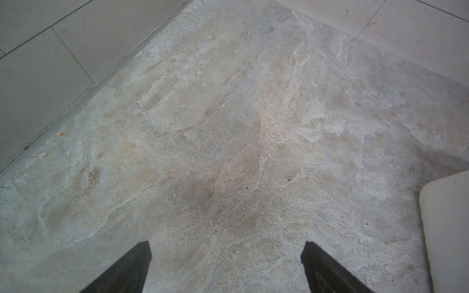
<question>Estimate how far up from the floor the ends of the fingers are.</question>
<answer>9.0 cm.</answer>
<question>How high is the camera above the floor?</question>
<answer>19.6 cm.</answer>
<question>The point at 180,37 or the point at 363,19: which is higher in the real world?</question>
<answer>The point at 363,19.</answer>
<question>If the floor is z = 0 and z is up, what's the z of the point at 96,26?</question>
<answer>2.0 cm.</answer>
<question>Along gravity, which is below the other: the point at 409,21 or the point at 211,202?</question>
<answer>The point at 211,202.</answer>
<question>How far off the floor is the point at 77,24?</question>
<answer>3.2 cm.</answer>
